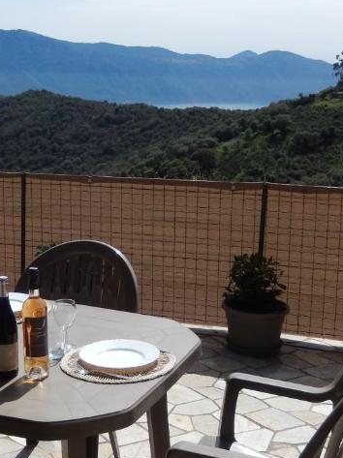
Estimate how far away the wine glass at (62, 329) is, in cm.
223.8
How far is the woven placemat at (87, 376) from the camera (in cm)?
207.0
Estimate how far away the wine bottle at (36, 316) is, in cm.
203.3
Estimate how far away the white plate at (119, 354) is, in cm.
216.8
